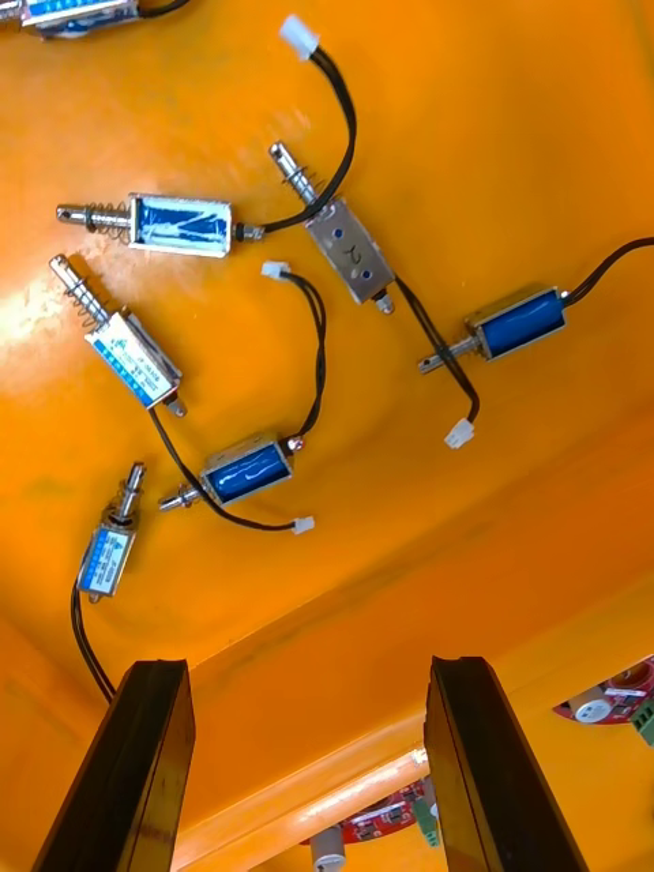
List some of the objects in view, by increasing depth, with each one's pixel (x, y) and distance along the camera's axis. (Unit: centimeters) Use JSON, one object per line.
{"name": "red circuit board", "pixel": [626, 691], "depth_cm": 25.3}
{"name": "red circuit board", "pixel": [394, 814], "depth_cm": 26.6}

